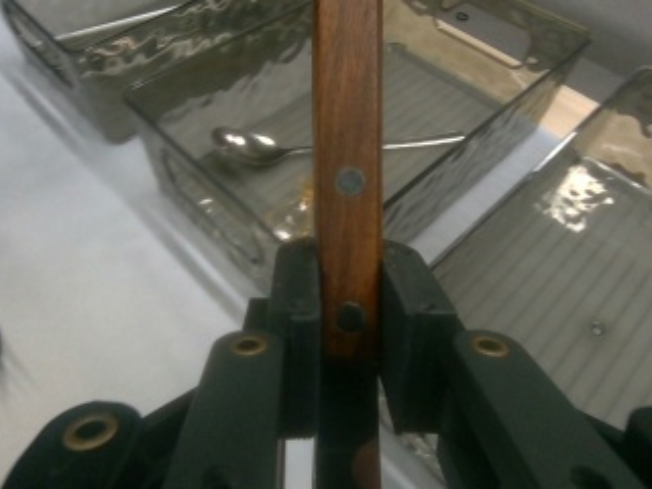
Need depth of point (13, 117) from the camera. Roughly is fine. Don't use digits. Thirty-three centimetres.
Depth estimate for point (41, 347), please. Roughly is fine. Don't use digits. Twenty-three centimetres.
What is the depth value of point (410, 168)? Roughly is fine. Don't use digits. Thirty-two centimetres.
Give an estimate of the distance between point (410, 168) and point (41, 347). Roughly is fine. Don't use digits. Twenty-six centimetres.
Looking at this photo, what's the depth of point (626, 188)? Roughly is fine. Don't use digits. Thirty-two centimetres.
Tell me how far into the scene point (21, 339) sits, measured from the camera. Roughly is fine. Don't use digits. Twenty-three centimetres.
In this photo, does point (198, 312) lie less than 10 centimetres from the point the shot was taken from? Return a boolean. False
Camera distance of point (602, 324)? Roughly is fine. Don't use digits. Twenty-six centimetres.
